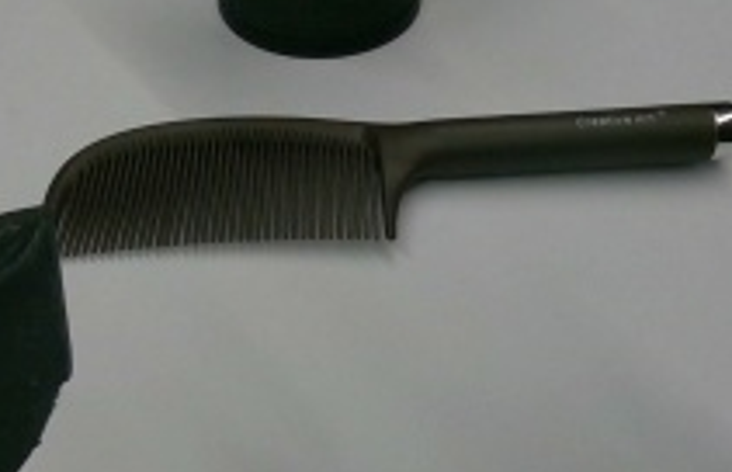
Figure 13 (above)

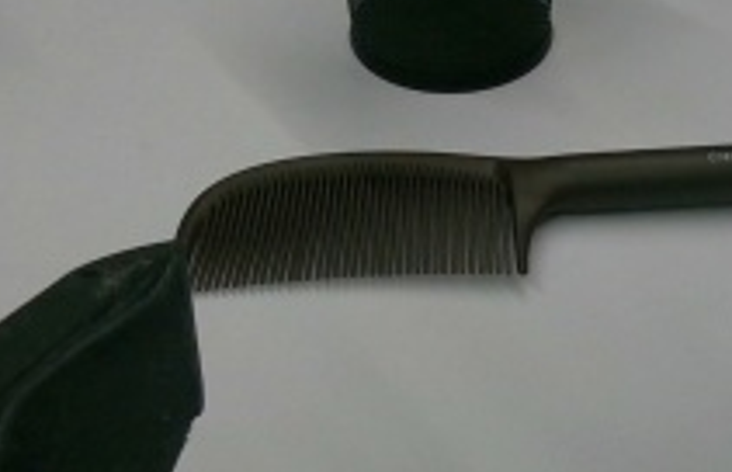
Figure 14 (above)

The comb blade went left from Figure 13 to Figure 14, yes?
no
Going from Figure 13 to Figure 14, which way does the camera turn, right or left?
left
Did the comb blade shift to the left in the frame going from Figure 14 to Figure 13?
yes
